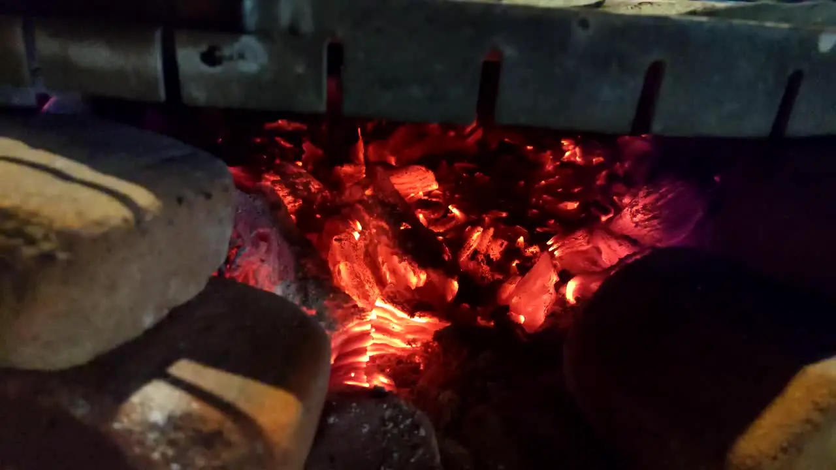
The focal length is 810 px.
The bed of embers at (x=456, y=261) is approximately 29.0 cm in width.
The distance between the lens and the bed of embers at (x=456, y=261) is 52.1 cm.
